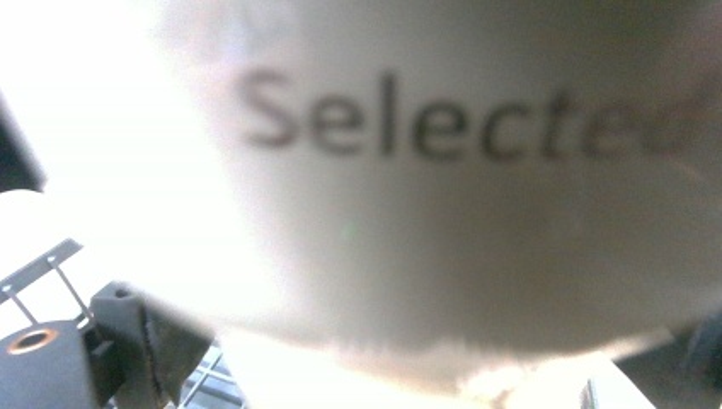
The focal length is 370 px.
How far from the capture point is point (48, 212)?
375 mm
